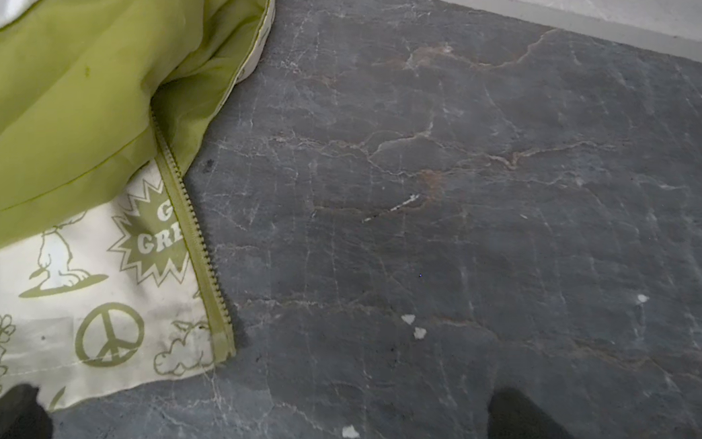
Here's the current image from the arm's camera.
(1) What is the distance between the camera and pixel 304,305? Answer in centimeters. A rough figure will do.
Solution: about 22 centimeters
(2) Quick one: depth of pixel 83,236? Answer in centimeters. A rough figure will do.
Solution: about 20 centimeters
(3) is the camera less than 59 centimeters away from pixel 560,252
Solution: yes
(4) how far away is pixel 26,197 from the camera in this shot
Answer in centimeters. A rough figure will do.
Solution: about 18 centimeters
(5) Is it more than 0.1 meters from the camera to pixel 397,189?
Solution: yes
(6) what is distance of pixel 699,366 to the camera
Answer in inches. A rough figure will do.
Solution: about 9 inches
